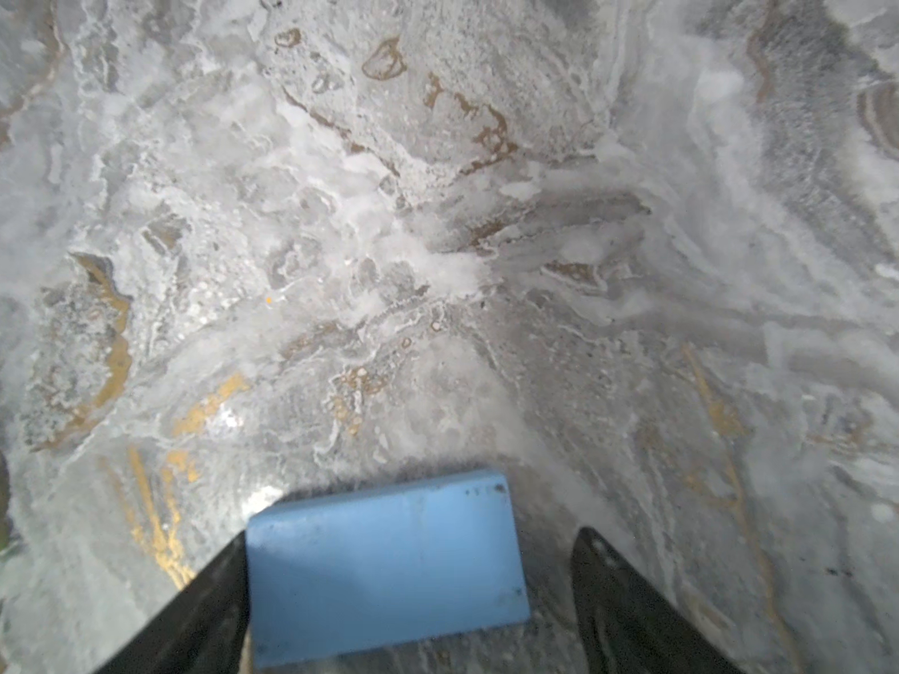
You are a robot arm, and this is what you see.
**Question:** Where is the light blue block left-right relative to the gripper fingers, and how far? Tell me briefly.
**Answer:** My estimate is 0.008 m to the left.

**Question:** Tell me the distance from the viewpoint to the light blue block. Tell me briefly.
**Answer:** 0.084 m, roughly.

